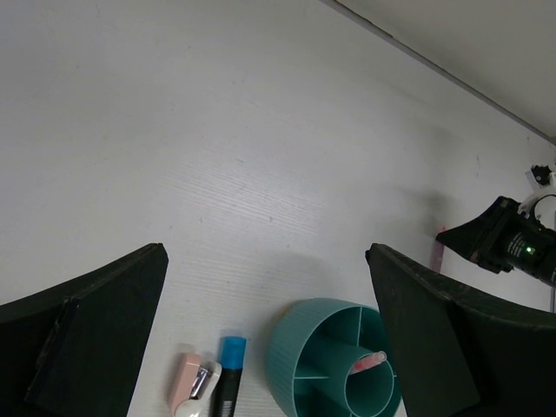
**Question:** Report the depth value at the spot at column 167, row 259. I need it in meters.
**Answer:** 0.154 meters

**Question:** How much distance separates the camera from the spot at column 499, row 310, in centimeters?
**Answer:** 7.5 centimeters

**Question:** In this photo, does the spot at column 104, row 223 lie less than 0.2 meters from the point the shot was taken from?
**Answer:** no

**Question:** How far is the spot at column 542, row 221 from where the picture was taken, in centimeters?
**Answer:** 43.9 centimeters

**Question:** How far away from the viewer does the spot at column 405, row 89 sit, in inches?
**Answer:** 21.9 inches

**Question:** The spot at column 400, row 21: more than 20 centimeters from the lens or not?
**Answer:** yes

